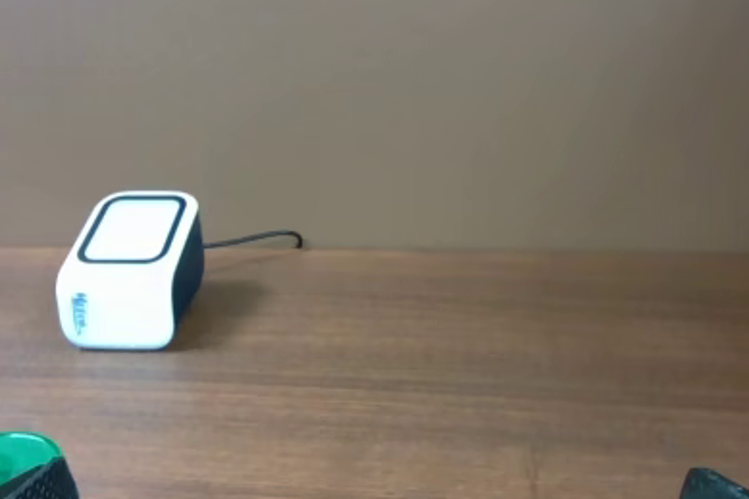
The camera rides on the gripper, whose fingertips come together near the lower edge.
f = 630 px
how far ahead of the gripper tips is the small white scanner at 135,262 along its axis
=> The small white scanner at 135,262 is 35.7 cm ahead.
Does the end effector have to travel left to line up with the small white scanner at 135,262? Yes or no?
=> yes
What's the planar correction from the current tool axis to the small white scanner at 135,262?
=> Shift 18.4 cm to the left and 12.1 cm down.
